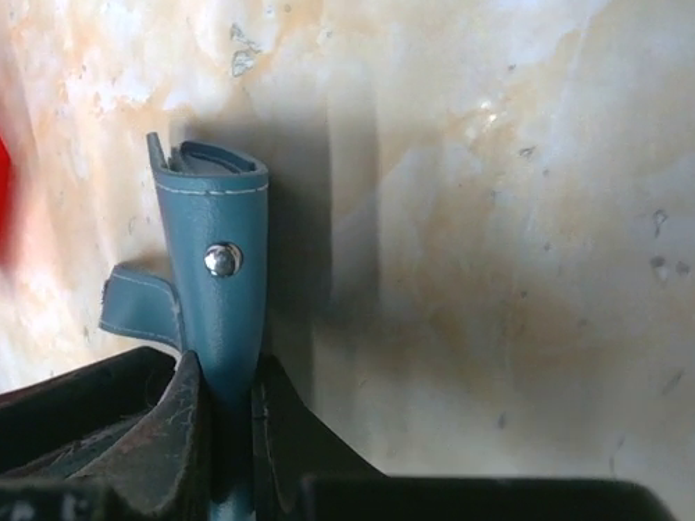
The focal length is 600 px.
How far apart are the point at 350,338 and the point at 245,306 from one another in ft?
0.120

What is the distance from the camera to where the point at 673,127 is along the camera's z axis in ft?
0.298

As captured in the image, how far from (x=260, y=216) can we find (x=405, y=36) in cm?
4.3

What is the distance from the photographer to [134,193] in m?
0.200

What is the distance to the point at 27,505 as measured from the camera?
0.030 m

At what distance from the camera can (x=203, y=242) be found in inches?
4.33

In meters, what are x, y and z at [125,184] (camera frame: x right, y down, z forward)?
(-0.078, -0.027, 0.202)

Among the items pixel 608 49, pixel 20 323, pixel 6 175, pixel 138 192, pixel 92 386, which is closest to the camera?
pixel 608 49

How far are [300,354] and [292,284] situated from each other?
0.77 inches

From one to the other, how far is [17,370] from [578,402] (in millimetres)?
364

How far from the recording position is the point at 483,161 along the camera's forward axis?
0.111 metres

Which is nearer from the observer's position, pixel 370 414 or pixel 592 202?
pixel 592 202

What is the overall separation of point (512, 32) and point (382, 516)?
8.9 centimetres

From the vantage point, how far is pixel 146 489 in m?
0.067

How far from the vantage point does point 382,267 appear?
132 millimetres

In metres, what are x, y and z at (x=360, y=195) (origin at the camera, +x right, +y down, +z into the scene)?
(0.002, -0.014, 0.132)

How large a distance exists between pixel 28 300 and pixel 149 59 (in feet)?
0.660

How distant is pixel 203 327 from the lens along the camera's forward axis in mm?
115

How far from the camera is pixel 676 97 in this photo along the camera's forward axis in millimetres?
90

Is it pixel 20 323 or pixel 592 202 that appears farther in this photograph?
pixel 20 323

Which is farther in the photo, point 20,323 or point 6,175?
point 20,323

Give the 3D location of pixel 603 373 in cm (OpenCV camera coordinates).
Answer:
(4.2, 1.9, 10.6)

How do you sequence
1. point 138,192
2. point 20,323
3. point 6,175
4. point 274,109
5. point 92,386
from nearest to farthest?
point 274,109
point 92,386
point 138,192
point 6,175
point 20,323
